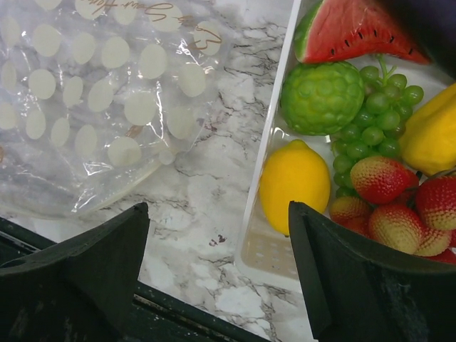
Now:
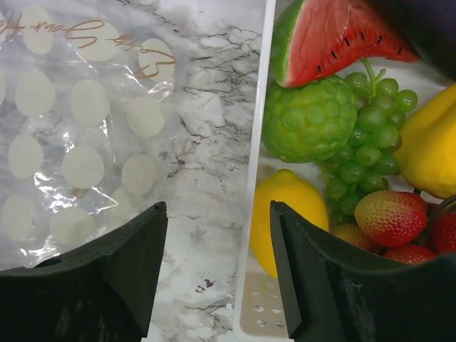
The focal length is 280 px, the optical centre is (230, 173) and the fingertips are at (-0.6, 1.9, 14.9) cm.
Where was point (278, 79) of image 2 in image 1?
[298, 56]
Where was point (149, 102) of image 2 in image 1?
[197, 68]
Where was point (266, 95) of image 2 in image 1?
[287, 73]
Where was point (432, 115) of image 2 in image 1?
[433, 107]
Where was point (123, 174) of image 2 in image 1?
[168, 118]
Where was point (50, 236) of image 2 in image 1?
[106, 157]
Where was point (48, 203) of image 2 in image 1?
[110, 132]
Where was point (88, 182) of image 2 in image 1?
[142, 120]
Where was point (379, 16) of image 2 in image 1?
[392, 19]
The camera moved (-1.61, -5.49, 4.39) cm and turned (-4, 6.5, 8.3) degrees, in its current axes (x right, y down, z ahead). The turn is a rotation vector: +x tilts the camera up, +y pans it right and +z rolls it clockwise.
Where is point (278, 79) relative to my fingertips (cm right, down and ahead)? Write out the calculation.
In image 1: (298, 56)
Lens distortion: small
Corrected for the turn = (298, 56) rotated by (4, -6.5, -8.3) degrees = (248, 28)
Disparity in y = 28 − 79 = -51 px
Pixels from centre = 28 − 173 = -145 px
Depth = (focal length × move down − pixels from centre × move ahead) ÷ disparity = (280 × (-5.49) − (-145) × 4.39) ÷ (-51) = (-1537.2 − (-636.55)) ÷ (-51) = -900.65 ÷ (-51) = 17.7 cm
Right of the camera = (x − centre x) × depth ÷ focal length = (278 − 230) × 17.7 ÷ 280 = 3.0 cm
Down from the camera = (y − centre y) × depth ÷ focal length = (79 − 173) × 17.7 ÷ 280 = -5.9 cm
Offset = (right, down, depth) − fingertips = (3.0, -5.9, 17.7) − (-0.6, 1.9, 14.9) = (3.6, -7.8, 2.8) cm
If I closed now, would that point be between the fingertips? no
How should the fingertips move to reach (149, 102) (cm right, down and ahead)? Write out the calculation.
In image 1: (197, 68)
Lens distortion: small
Corrected for the turn = (197, 68) rotated by (4, -6.5, -8.3) degrees = (146, 51)
Disparity in y = 51 − 102 = -51 px
Pixels from centre = 51 − 173 = -122 px
Depth = (focal length × move down − pixels from centre × move ahead) ÷ disparity = (280 × (-5.49) − (-122) × 4.39) ÷ (-51) = (-1537.2 − (-535.58)) ÷ (-51) = -1001.62 ÷ (-51) = 19.6 cm
Right of the camera = (x − centre x) × depth ÷ focal length = (149 − 230) × 19.6 ÷ 280 = -5.7 cm
Down from the camera = (y − centre y) × depth ÷ focal length = (102 − 173) × 19.6 ÷ 280 = -5.0 cm
Offset = (right, down, depth) − fingertips = (-5.7, -5.0, 19.6) − (-0.6, 1.9, 14.9) = (-5.1, -6.9, 4.7) cm
If I closed now, would that point be between the fingertips? no
